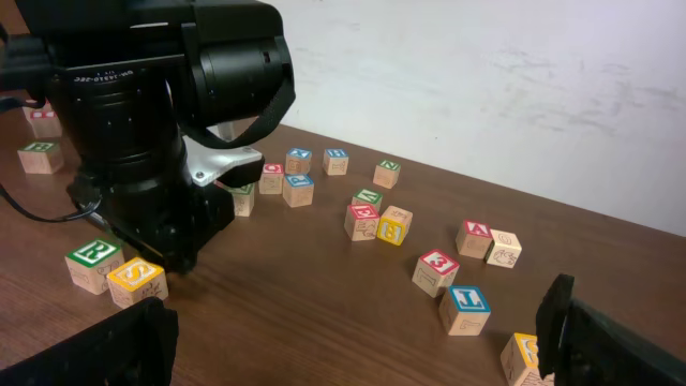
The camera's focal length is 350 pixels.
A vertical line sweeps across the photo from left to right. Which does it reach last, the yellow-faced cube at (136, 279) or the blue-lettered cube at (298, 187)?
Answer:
the blue-lettered cube
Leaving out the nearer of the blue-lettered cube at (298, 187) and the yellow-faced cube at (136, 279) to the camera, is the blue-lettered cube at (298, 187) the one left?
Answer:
yes
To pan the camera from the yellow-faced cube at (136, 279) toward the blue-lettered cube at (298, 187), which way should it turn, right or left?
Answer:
right
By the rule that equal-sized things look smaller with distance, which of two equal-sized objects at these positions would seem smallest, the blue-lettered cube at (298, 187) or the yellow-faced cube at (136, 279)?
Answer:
the blue-lettered cube
